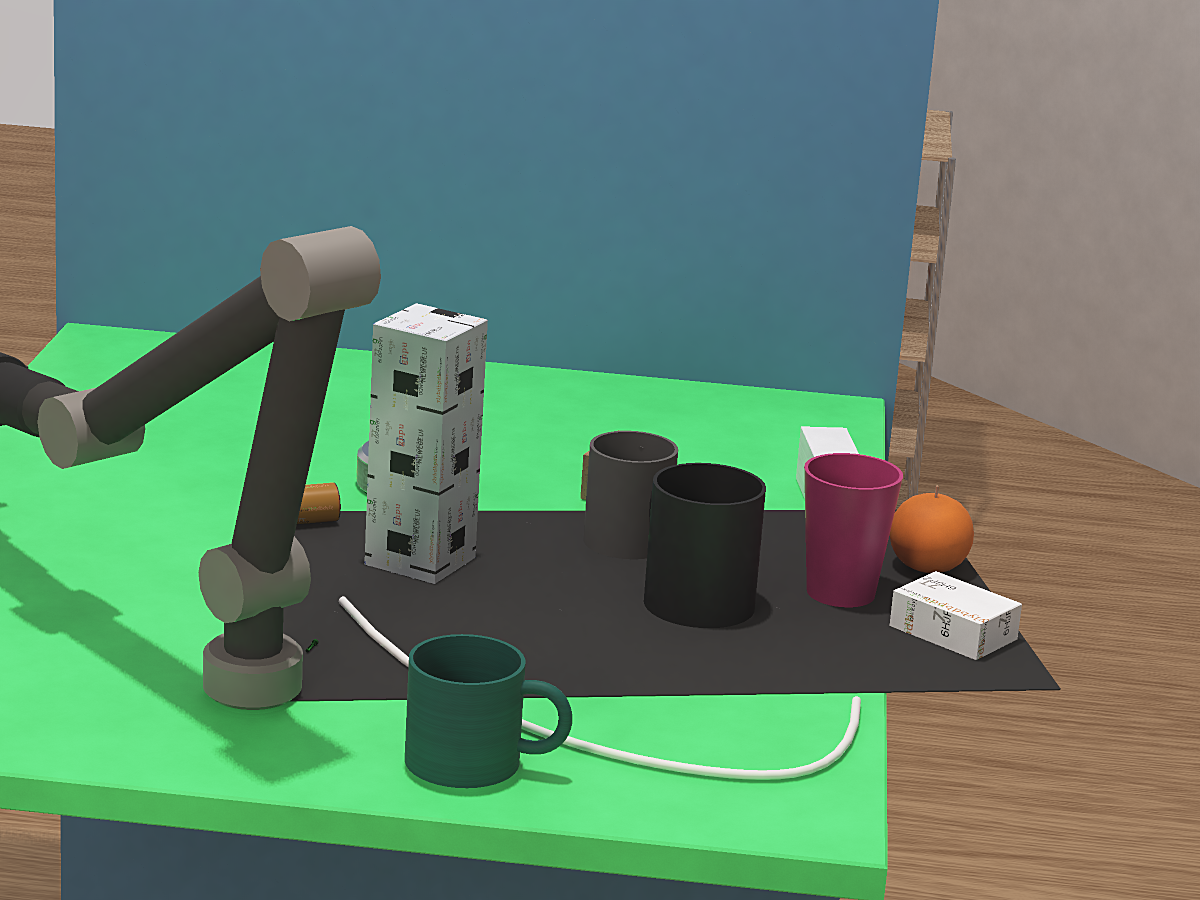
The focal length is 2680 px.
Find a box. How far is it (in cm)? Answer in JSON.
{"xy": [955, 615], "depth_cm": 210.8}
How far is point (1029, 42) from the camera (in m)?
5.07
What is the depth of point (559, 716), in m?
1.86
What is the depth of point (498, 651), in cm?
190.0
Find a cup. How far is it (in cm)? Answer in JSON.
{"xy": [847, 525], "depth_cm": 215.1}
